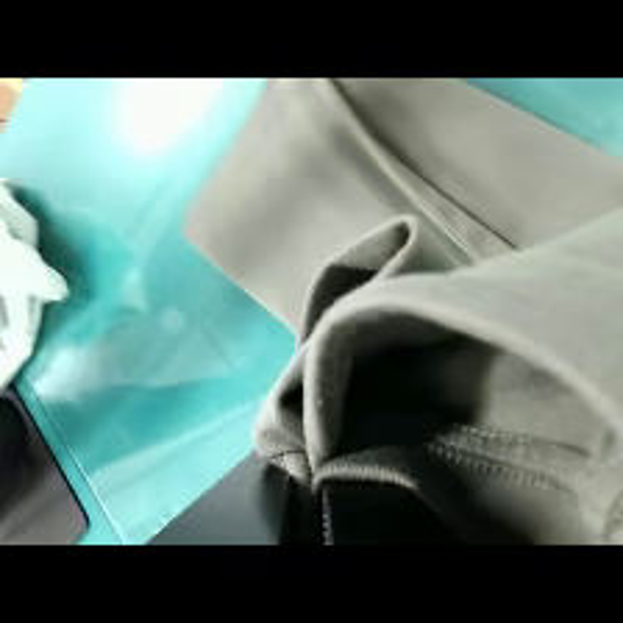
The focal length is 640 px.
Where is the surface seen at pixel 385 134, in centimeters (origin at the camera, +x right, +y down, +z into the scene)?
(7.2, -13.2, 39.9)

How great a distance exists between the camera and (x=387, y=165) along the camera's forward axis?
391 millimetres

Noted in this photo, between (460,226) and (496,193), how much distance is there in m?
0.027

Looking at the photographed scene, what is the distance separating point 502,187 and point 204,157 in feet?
0.717

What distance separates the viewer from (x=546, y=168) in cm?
35.1

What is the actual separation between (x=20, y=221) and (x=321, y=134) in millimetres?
259

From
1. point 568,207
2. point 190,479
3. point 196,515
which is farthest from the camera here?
point 190,479

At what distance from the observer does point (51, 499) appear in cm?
58.8

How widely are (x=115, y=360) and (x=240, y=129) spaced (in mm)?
217

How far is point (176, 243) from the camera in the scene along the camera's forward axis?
19.46 inches

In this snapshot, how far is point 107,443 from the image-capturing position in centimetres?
54.8

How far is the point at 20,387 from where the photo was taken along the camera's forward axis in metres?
0.604

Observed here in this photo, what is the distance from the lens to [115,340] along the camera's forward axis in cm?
53.7

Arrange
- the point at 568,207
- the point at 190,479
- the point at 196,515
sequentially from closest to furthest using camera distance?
the point at 196,515 < the point at 568,207 < the point at 190,479

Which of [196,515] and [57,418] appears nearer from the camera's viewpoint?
[196,515]

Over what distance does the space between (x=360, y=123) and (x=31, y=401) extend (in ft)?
1.287

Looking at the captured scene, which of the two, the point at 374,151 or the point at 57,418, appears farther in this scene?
the point at 57,418

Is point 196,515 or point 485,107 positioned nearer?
point 196,515

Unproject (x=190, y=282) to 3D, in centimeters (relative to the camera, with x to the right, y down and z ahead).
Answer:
(-6.1, -4.9, 48.9)

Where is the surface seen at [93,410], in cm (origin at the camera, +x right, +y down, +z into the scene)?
(-15.5, 5.6, 55.6)

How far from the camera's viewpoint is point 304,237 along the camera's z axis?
16.77 inches

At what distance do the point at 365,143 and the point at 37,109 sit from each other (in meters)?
0.324

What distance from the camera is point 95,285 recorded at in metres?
0.544
